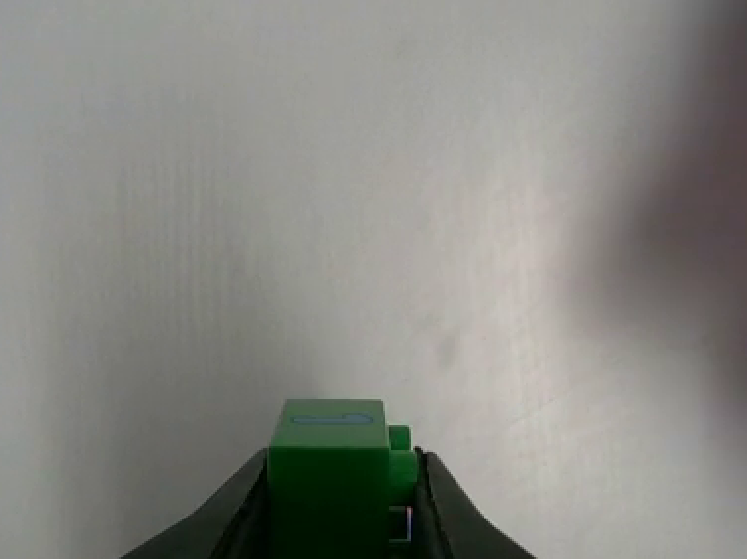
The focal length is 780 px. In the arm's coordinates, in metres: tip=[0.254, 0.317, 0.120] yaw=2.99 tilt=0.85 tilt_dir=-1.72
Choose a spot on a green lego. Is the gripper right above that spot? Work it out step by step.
Green lego: at (338, 469)
Going straight down, the gripper lands at: (349, 469)
Error right in the picture ≈ -0.001 m
Error up in the picture ≈ 0.004 m
Picture right, in the arm's axes = (cos(yaw), sin(yaw)) = (cos(2.99), sin(2.99)) = (-0.989, 0.151)
Picture up, in the arm's axes = (-sin(yaw), cos(yaw)) = (-0.151, -0.989)
Move = error right * picture right + error up * picture up = -0.001 * (-0.989, 0.151) + 0.004 * (-0.151, -0.989) = (0.000, -0.004) m
New position = tip + move = (0.254, 0.317) + (0.000, -0.004) = (0.254, 0.313) m
Length of the move = sqrt(0.000^2 + (-0.004)^2) = 0.004 m
Lined up (within 0.02 m)? 0.004 < 0.02, so yes
